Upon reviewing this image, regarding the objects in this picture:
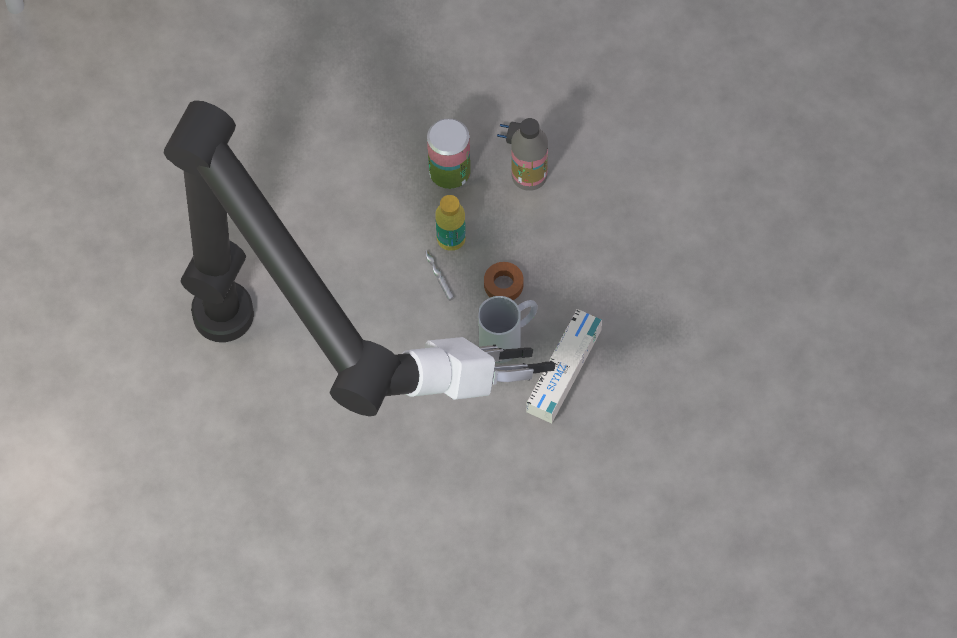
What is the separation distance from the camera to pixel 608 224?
14.644 feet

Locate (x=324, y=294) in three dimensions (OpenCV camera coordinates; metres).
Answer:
(-0.210, -0.033, 3.846)

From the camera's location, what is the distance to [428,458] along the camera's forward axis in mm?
4295

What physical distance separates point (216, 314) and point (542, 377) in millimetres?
510

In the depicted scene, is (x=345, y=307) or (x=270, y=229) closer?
(x=270, y=229)

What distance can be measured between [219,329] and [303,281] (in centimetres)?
54.4

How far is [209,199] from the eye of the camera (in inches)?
156.88

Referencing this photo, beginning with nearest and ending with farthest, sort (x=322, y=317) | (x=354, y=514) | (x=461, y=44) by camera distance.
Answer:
1. (x=322, y=317)
2. (x=354, y=514)
3. (x=461, y=44)

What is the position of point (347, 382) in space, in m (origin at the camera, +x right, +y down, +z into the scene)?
(-0.178, 0.086, 3.822)

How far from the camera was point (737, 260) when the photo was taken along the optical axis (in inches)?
174.52

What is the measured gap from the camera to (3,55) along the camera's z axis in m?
4.613

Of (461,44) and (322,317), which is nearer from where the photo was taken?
(322,317)

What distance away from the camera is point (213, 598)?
4201 millimetres

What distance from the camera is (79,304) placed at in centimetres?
441.5

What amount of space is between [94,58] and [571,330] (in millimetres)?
929

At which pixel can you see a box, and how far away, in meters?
[566,366], 4.316 meters

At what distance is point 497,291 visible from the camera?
14.416 feet

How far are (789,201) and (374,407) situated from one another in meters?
0.956

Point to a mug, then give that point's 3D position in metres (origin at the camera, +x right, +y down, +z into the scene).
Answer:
(502, 322), at (0.038, 0.005, 4.375)
